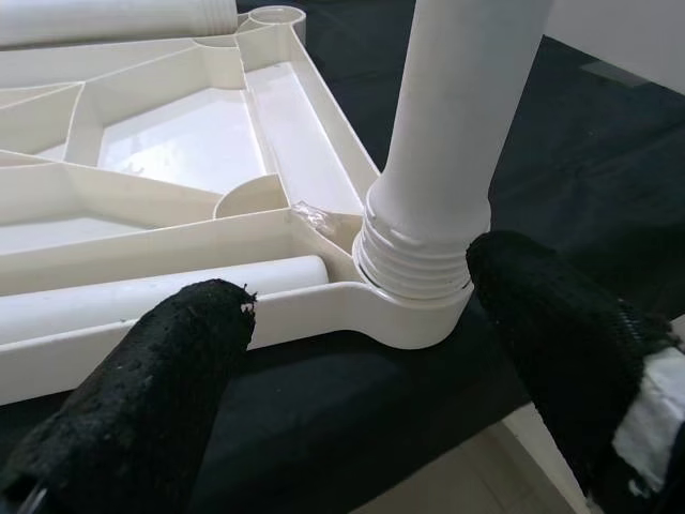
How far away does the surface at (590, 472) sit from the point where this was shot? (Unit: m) 0.067 m.
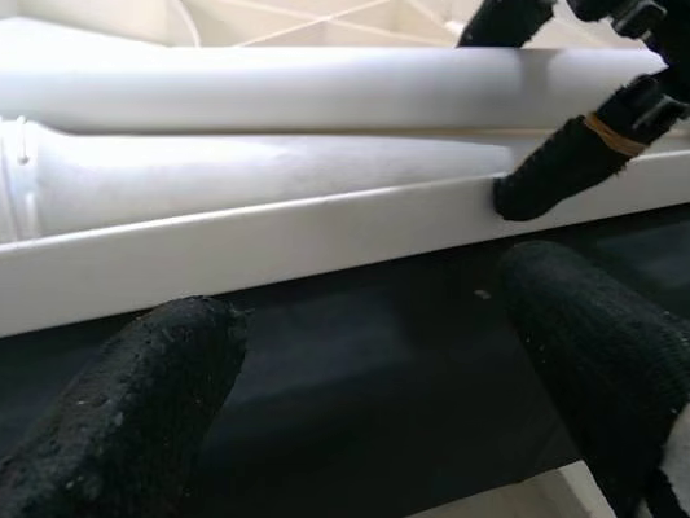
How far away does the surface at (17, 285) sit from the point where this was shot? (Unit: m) 0.144 m.
